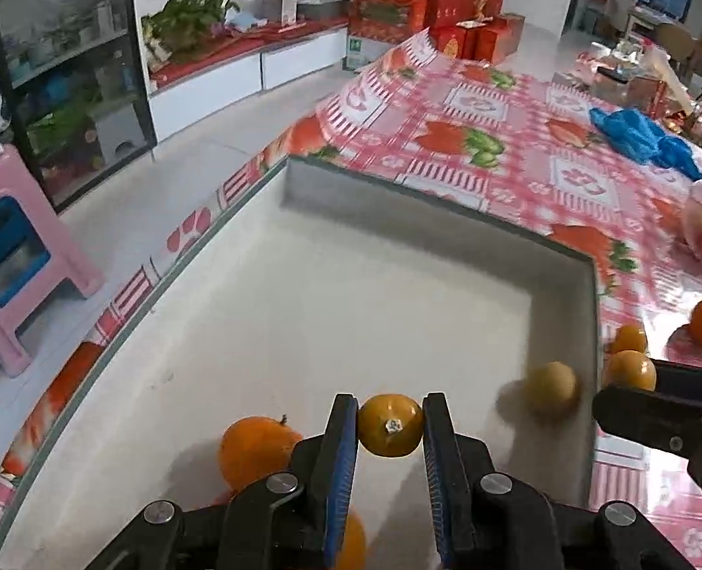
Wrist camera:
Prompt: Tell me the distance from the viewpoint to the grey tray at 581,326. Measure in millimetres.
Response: The grey tray at 581,326 lies at roughly 200mm from the camera.

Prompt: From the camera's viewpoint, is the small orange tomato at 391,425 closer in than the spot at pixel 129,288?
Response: Yep.

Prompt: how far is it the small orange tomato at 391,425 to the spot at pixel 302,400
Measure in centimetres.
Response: The estimated distance from the spot at pixel 302,400 to the small orange tomato at 391,425 is 8.4cm.

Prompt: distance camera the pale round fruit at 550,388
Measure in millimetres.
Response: The distance from the camera to the pale round fruit at 550,388 is 169mm.

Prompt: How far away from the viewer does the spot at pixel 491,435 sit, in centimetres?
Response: The spot at pixel 491,435 is at a depth of 17.4cm.

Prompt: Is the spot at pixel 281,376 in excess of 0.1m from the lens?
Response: Yep.

